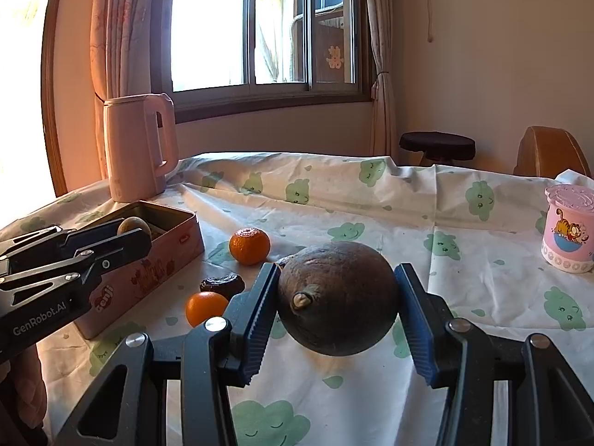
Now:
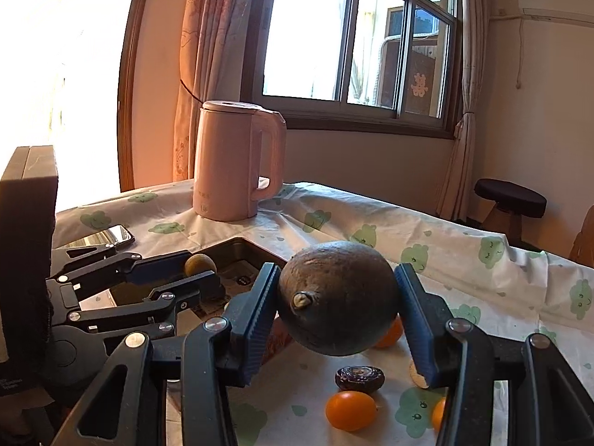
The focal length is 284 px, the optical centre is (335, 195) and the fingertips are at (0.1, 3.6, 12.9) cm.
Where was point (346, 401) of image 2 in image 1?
[201, 300]
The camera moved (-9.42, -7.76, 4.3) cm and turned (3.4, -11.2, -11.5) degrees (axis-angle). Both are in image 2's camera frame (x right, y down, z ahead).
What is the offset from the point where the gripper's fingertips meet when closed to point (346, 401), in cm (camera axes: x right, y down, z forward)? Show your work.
In image 1: (201, 300)
Lens distortion: too large to triangulate
Depth by eye ≈ 17.2 cm
Right of the camera ≈ 0.8 cm
Down from the camera ≈ 15.4 cm
From the fingertips = (right, down, depth) - fingertips = (0.8, 15.4, 17.2) - (0.1, 3.6, 12.9) = (0.7, 11.8, 4.3) cm
If I closed now, would that point be between the fingertips? no
